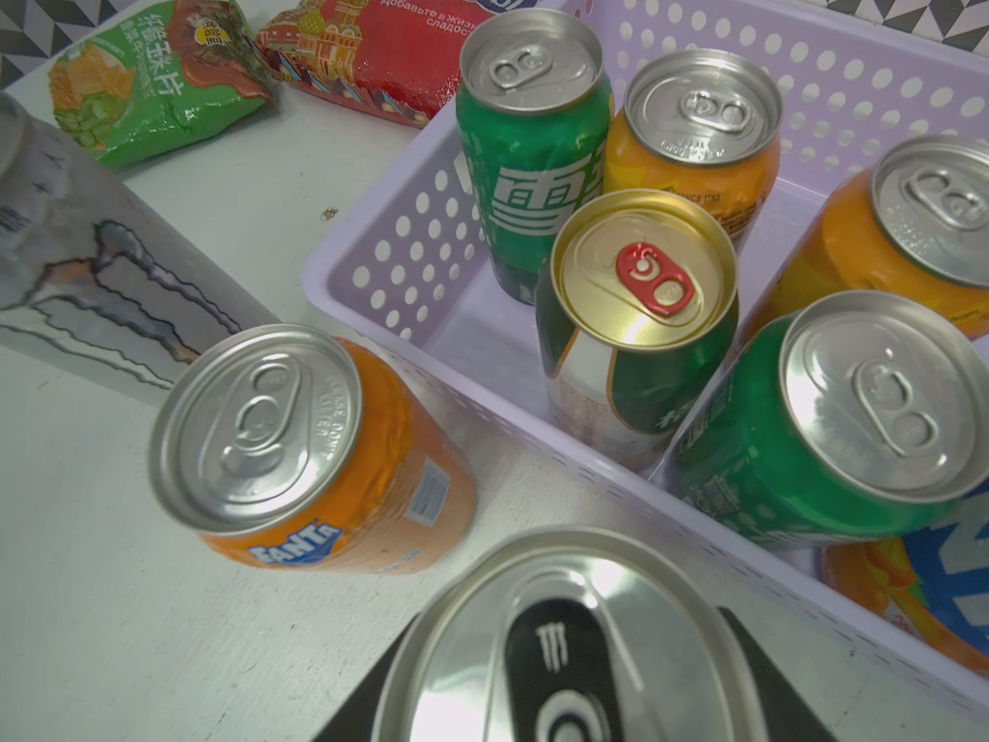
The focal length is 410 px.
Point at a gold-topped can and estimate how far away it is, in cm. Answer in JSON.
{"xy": [640, 270], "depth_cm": 12.2}
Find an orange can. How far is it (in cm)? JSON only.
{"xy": [300, 449], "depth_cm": 10.5}
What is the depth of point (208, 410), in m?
0.11
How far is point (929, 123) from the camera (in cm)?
21.7
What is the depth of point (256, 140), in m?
0.30
